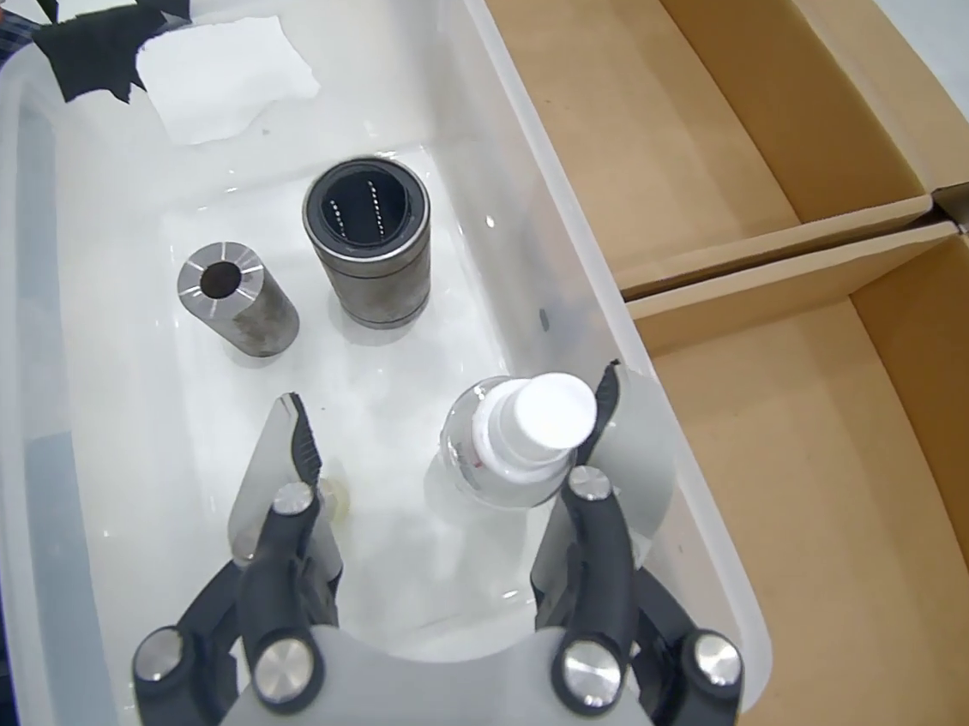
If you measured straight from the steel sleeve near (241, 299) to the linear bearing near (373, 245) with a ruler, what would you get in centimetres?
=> 6.3 cm
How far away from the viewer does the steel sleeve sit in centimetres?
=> 17.5 cm
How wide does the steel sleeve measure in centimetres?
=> 3.7 cm
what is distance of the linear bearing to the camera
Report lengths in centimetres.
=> 16.3 cm
